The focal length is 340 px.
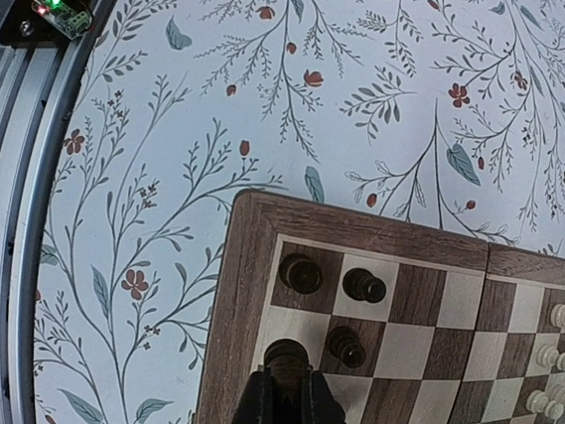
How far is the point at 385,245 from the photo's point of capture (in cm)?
16.2

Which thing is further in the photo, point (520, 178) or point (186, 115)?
point (520, 178)

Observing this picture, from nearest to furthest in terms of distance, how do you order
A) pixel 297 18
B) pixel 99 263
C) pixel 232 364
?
pixel 232 364
pixel 99 263
pixel 297 18

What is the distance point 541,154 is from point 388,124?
13.9 centimetres

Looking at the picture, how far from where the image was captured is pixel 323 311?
0.157 meters

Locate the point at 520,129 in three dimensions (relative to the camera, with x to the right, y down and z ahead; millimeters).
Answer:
(181, -63, 209)

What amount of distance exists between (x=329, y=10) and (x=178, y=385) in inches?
9.98

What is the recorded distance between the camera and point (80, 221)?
17.1cm

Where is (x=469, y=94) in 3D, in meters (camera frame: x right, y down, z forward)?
(0.132, -0.083, 0.205)

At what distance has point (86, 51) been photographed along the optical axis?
0.180 meters

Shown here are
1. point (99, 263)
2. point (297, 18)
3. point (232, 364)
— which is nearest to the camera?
point (232, 364)

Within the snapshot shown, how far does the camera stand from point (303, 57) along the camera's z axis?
194mm

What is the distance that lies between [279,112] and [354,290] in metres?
0.107

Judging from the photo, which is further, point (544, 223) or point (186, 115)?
point (544, 223)

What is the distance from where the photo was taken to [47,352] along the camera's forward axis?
161 millimetres

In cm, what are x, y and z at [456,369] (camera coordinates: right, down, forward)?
(9.9, 9.0, 16.1)

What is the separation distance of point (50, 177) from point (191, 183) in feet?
0.303

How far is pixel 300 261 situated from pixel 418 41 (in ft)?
0.575

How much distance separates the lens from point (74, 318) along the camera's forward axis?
16.6 cm

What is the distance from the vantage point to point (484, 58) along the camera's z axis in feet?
0.692

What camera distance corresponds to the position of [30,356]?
0.526 feet

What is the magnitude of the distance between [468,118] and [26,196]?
29.3 cm

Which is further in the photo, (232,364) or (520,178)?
(520,178)
